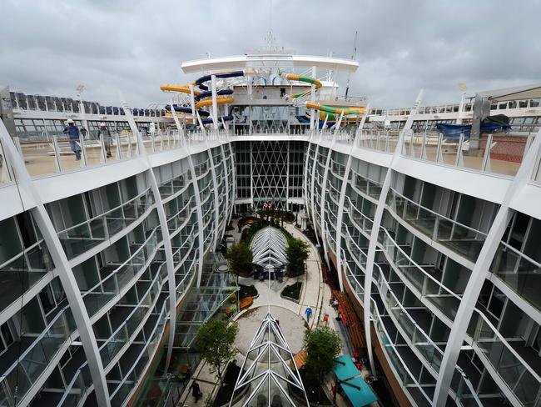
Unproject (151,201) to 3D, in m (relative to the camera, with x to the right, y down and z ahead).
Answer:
(-5.49, -0.10, 12.70)

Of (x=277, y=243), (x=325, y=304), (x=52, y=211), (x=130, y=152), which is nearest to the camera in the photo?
(x=52, y=211)

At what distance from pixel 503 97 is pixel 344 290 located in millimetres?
14846

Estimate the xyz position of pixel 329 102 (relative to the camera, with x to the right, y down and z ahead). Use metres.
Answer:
(8.71, -15.01, 41.03)

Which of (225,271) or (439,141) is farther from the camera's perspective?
(225,271)

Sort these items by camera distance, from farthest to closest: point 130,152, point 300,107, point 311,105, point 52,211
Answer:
point 300,107 → point 311,105 → point 130,152 → point 52,211

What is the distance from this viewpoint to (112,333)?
1020 cm

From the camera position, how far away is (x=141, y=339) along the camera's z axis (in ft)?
39.5

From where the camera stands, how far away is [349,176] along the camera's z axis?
61.8 feet

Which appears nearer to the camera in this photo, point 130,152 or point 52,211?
point 52,211

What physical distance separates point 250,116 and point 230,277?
24.2 metres

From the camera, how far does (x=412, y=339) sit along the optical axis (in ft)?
33.9

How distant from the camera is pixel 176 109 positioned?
42531 mm

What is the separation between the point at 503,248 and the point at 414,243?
4.21 meters

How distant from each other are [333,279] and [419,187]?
1531 cm

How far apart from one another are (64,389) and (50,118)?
104ft

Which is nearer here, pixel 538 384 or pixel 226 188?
pixel 538 384

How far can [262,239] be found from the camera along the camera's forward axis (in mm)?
26703

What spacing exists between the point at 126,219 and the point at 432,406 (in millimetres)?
12594

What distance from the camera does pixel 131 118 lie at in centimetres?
1099

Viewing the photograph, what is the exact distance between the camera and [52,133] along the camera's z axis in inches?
281

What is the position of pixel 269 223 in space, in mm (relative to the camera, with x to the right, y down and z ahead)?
(-150, 2357, 33312)

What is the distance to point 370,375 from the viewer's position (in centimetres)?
1516
